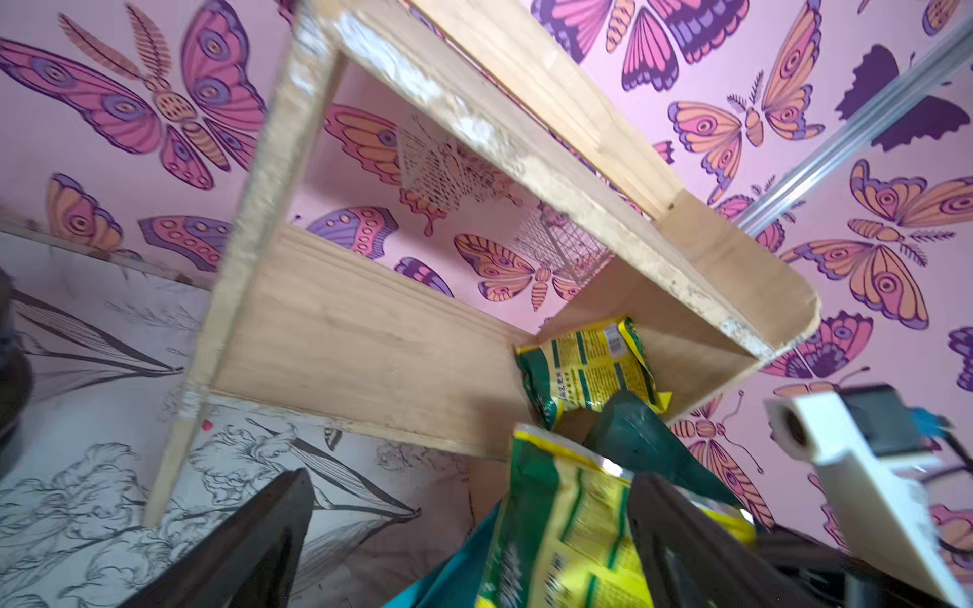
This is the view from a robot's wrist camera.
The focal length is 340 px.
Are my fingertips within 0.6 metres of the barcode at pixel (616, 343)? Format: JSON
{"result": true}
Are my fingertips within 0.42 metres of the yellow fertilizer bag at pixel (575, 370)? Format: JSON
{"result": true}
